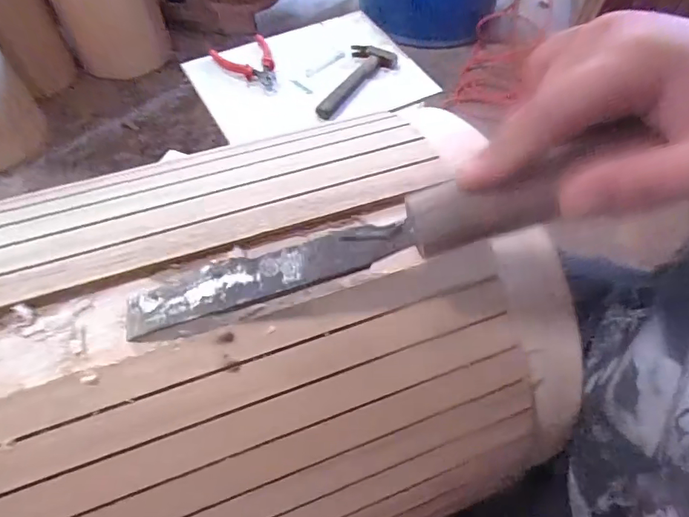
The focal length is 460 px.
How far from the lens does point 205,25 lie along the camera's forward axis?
1752 mm

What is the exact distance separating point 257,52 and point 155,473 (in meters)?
0.802

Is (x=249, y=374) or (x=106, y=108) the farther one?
(x=106, y=108)

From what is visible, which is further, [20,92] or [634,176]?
[20,92]

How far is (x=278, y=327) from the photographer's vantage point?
0.227 metres

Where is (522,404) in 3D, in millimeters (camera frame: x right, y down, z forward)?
(101, 82, 257)

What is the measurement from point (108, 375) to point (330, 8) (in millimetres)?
2001

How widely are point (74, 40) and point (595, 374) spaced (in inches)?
79.96

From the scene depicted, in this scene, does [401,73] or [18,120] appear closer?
[401,73]

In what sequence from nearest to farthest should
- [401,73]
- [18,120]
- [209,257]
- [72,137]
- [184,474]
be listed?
[184,474]
[209,257]
[401,73]
[18,120]
[72,137]

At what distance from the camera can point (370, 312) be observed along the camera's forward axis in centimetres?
23.6

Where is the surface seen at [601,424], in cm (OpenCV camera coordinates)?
(14.6, 9.4, 25.7)

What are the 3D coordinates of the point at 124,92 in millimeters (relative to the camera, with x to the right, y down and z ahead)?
(-720, -546, 1543)

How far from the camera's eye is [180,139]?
1442mm

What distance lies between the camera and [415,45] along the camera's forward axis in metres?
1.695

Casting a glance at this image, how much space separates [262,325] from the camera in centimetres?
22.6

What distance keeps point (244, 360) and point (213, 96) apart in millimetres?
700

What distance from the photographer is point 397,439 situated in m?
0.238

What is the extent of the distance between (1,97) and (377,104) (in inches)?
43.59

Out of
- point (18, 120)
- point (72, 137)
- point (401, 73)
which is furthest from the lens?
point (72, 137)

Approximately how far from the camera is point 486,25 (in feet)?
5.599

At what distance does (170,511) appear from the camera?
21.3 cm

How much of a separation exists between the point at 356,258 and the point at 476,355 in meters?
0.088
